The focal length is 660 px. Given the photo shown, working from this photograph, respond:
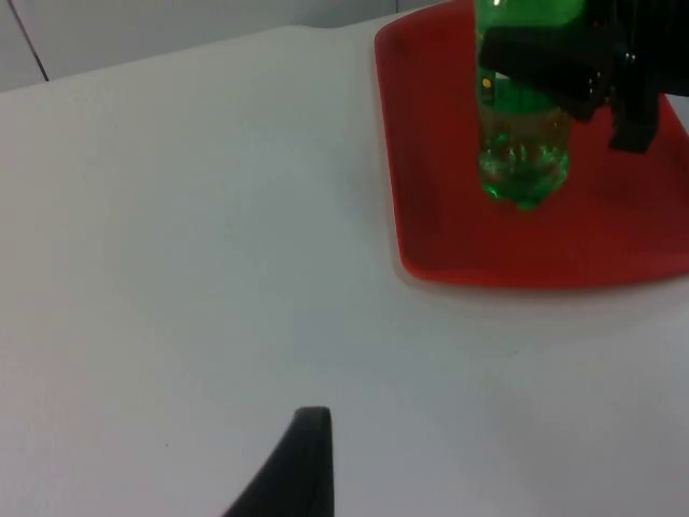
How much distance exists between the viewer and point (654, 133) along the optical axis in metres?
0.369

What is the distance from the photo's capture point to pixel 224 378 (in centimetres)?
45.3

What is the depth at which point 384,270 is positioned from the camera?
0.506 meters

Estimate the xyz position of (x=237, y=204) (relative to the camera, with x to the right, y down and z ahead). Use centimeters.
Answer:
(-9.5, -5.6, 56.2)

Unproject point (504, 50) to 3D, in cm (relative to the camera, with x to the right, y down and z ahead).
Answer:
(8.8, -12.5, 37.7)

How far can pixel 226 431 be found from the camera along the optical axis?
428mm

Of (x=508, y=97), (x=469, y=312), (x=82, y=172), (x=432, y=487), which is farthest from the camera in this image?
(x=82, y=172)

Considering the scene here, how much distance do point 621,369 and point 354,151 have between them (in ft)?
0.959

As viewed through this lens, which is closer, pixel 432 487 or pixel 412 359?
pixel 432 487

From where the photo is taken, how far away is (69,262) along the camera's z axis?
1.737 feet

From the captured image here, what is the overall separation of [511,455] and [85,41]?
22.65 inches

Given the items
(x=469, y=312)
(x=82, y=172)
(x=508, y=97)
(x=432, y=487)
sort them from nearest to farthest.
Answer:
(x=432, y=487) → (x=508, y=97) → (x=469, y=312) → (x=82, y=172)

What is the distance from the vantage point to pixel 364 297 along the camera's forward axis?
490 millimetres

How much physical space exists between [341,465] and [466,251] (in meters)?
0.194

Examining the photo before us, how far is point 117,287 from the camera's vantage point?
1.674 ft

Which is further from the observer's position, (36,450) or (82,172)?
(82,172)

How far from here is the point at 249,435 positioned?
425 mm

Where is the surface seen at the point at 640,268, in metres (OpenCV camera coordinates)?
(0.206, -0.001, 0.472)

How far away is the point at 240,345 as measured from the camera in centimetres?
47.0

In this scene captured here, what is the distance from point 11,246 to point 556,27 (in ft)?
1.453

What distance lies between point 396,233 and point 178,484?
0.235 metres

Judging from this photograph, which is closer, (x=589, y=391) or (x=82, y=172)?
(x=589, y=391)
